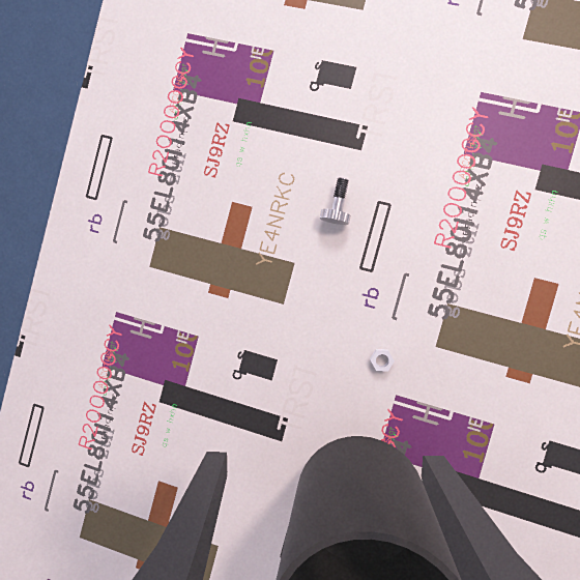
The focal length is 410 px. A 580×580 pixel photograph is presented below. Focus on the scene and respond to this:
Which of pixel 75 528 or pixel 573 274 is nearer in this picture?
pixel 573 274

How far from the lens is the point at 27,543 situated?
0.296 m

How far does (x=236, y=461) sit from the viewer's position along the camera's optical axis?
277 mm

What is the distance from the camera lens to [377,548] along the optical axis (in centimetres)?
26.1

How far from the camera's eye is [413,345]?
26.3 centimetres

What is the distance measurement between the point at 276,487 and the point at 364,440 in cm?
6.9

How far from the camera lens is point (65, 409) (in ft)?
0.961

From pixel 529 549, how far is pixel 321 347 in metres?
0.178

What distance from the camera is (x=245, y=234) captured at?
0.277 m

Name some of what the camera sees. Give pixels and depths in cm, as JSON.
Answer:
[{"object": "bolt", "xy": [337, 205], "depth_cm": 25.5}, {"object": "nut", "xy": [386, 365], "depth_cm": 26.0}, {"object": "mug", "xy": [364, 506], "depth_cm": 17.9}]

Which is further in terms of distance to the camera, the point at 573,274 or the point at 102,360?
the point at 102,360

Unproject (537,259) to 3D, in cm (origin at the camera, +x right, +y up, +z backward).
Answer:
(15.3, 1.9, -25.3)

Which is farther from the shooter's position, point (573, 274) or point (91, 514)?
point (91, 514)

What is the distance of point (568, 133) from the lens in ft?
0.824

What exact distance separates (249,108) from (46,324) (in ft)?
0.688

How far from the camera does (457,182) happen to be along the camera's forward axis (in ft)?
0.851

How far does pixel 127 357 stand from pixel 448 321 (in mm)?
218

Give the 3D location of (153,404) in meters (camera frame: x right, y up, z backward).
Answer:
(-0.094, -0.079, -0.285)
